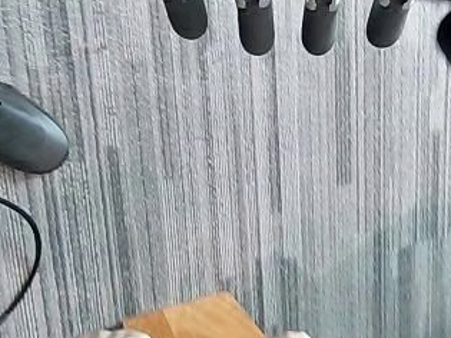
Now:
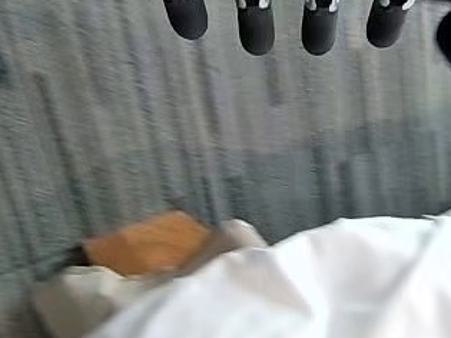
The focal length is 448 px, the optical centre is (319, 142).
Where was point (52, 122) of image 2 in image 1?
[116, 196]
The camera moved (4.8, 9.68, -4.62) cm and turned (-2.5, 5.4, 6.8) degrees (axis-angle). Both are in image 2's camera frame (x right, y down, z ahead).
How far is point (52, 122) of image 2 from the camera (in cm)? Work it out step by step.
Match in image 1: (116, 196)
Lens distortion: small
With the camera's turn undone = (116, 196) rotated by (2.5, -5.4, -6.8) degrees = (71, 206)
Disparity in y = 206 - 122 = 84 px
Pixels from centre = 206 - 142 = 64 px
Depth = (focal length · move down - pixels from centre · move ahead) / disparity = (448 · 9.68 - 64 · (-4.62)) / 84 = (4336.64 - (-295.68)) / 84 = 4632.32 / 84 = 55.1 cm
